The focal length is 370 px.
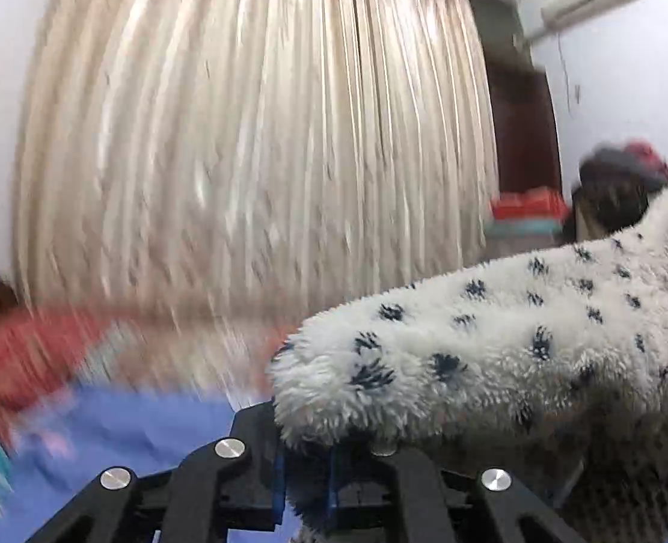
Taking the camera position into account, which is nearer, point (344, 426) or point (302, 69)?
point (344, 426)

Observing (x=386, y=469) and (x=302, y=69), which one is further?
(x=302, y=69)

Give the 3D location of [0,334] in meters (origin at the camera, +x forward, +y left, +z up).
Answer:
(0.647, 0.845, -0.155)

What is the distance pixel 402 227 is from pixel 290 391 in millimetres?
1592

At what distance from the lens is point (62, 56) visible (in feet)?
3.632

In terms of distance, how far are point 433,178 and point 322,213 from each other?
1.834ft

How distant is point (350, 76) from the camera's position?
149.3 cm

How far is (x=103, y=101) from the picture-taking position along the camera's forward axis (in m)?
1.206

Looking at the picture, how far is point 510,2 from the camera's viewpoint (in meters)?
1.829

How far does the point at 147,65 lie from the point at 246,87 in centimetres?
44.7

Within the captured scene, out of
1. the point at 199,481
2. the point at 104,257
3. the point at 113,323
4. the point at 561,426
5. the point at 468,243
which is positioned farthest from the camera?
the point at 468,243

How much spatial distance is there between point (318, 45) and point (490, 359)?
1701mm

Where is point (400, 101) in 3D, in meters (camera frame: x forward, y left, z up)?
(1.567, -0.315, 0.783)

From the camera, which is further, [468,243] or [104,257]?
[468,243]

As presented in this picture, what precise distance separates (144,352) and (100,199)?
815 mm

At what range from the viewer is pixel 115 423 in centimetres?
64.6

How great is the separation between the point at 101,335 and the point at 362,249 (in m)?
1.084

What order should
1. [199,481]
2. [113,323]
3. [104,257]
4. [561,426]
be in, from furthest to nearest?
1. [104,257]
2. [113,323]
3. [561,426]
4. [199,481]

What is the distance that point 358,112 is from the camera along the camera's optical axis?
151.8 cm

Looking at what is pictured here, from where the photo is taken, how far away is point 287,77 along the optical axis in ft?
4.643

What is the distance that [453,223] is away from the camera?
1677mm

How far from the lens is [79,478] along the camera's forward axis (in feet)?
1.738

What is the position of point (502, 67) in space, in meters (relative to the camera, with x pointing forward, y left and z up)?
(1.750, -0.996, 1.175)
